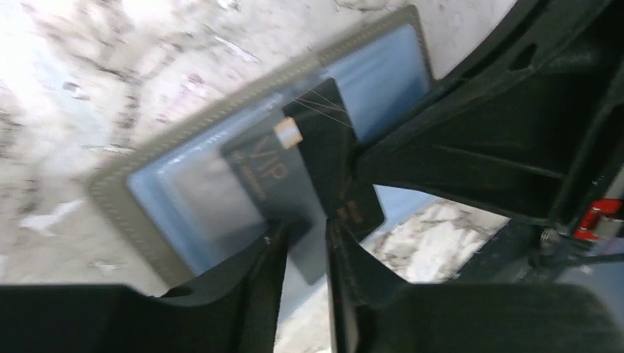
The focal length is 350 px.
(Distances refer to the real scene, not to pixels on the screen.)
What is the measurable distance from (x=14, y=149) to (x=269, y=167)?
84 mm

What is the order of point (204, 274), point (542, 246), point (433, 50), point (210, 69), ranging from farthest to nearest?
point (542, 246) > point (433, 50) > point (210, 69) > point (204, 274)

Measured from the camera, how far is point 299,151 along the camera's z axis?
0.153 metres

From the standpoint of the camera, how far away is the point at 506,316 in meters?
0.031

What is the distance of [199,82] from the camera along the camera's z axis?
0.434 feet

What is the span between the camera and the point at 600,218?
114 mm

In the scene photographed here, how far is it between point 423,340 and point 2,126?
0.433ft

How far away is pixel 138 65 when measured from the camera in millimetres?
121

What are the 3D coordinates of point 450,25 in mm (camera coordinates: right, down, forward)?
(77, -85, 192)

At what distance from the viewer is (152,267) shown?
0.139 m

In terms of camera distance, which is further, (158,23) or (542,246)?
(542,246)

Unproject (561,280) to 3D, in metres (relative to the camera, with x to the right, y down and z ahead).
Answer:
(0.264, 0.110, 0.354)

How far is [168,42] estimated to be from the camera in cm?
12.4

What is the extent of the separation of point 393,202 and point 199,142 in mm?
105

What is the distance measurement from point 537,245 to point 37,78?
0.364 meters

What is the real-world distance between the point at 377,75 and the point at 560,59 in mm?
83

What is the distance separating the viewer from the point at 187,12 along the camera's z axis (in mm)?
125

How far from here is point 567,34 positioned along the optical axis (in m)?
0.091

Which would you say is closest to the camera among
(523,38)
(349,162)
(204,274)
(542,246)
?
(204,274)

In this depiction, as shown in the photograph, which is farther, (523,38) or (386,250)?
(386,250)

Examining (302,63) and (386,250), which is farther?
(386,250)

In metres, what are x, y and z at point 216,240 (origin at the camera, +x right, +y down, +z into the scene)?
(-0.041, 0.027, 0.149)

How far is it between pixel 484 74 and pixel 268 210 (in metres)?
0.100
